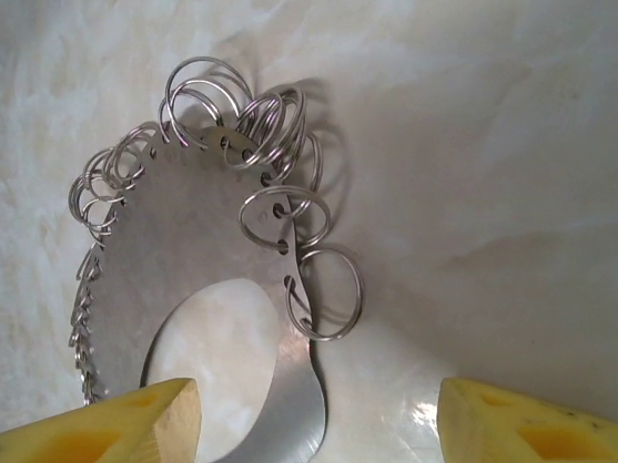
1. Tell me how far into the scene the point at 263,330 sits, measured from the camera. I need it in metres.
around 0.132 metres
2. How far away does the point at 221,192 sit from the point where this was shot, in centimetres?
around 13.1 centimetres
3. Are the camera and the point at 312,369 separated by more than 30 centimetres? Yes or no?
no
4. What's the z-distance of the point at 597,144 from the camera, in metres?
around 0.071 metres
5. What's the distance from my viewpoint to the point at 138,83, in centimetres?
around 16.8 centimetres
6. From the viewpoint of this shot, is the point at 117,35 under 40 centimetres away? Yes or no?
yes
